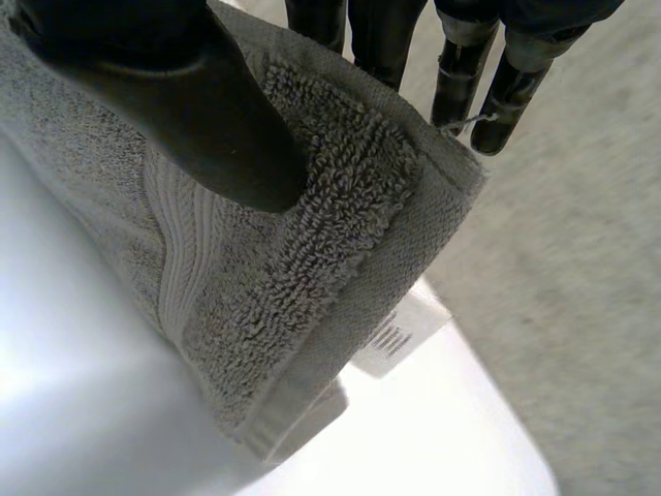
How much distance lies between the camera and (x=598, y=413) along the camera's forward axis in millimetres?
611

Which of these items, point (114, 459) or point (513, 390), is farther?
point (513, 390)

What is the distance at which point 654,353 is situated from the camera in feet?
1.864

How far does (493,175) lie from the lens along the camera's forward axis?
2.204ft

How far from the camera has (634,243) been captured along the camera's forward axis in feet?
1.880

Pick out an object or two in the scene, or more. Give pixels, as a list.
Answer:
- cloth (309, 270)
- white label (398, 337)

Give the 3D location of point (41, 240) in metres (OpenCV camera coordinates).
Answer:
(-0.200, -0.003, 0.283)

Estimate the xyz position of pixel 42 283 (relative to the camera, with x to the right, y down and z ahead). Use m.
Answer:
(-0.189, 0.026, 0.268)

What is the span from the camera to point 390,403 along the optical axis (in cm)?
45.1

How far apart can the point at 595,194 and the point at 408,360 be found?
372 mm

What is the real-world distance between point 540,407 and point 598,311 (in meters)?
0.182

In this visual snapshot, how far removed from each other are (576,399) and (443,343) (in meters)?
0.220

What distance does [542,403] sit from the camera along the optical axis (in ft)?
2.143

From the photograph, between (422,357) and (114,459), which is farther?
(422,357)

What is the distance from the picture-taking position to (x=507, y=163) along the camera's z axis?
659mm

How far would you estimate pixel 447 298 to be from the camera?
0.729m

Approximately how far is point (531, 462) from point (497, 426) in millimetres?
86

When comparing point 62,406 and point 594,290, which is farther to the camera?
point 594,290
